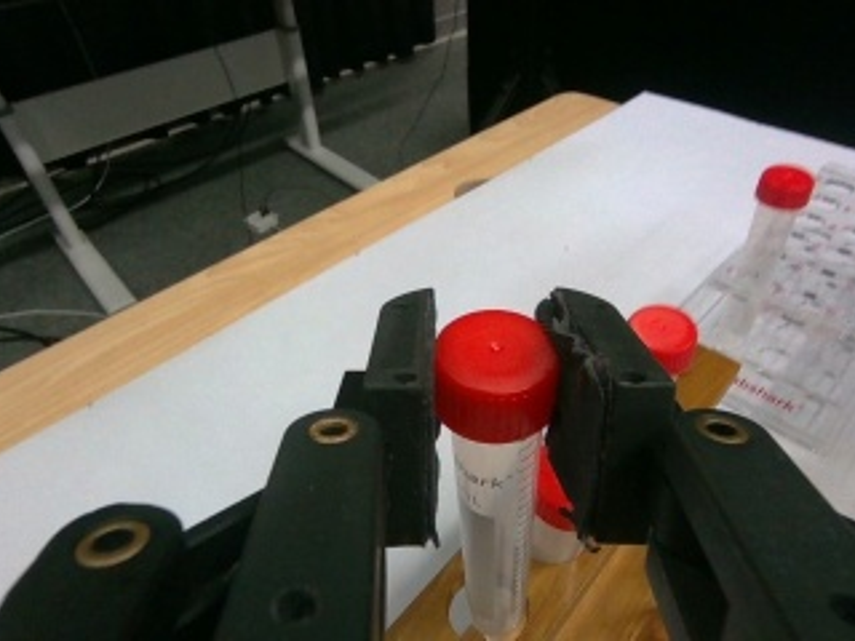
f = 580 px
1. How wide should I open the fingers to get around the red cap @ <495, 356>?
1.7 cm
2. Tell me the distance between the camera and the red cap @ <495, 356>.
8.1 cm
